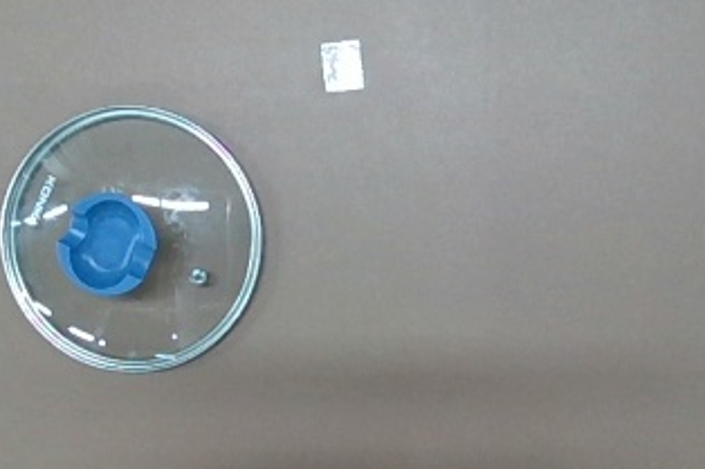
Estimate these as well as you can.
With x growing to the right, is centre_x minus the blue knob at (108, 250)'s x greater than zero?
Yes
If a printed copy of the photo were rotated by 180 degrees twice, where would the blue knob be, right or left?
Left
